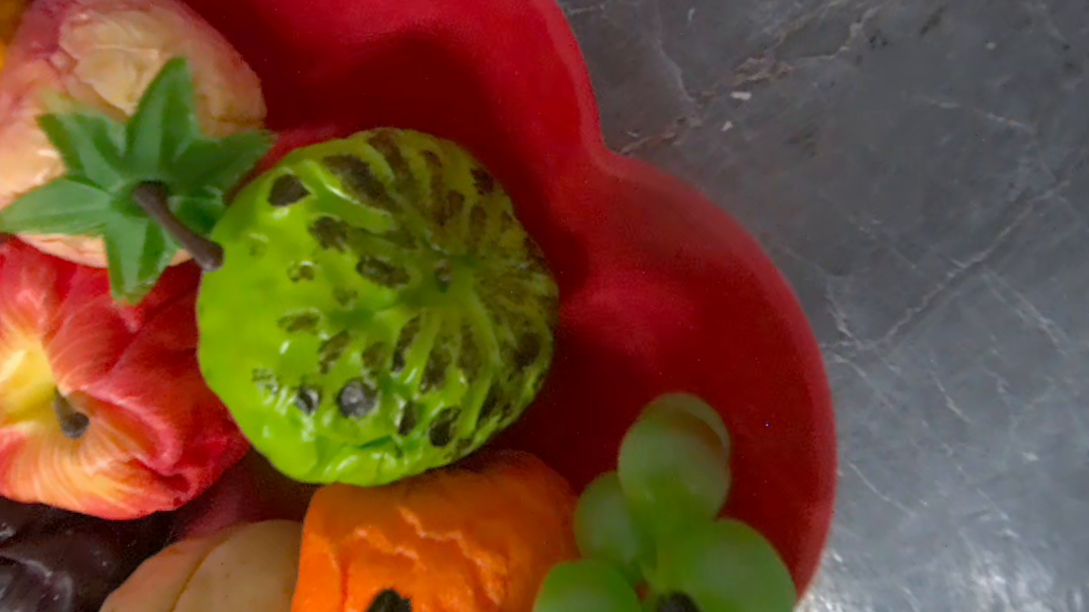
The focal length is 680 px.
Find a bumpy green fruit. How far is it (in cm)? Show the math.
Position in the image: (376, 306)
Edges: (229, 409), (512, 210)
Size in the image = sqrt((512 - 229)^2 + (409 - 210)^2) = 346 px
Real size: about 6.4 cm
Depth = focal length * real size / size in the image = 680 * 6.4 / 346 = 12.6 cm
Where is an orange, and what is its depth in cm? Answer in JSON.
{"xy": [457, 534], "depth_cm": 12.6}
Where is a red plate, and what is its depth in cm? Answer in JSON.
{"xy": [389, 19], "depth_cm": 14.9}
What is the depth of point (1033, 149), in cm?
14.6
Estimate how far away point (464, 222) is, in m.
0.137
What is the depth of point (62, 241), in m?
0.123
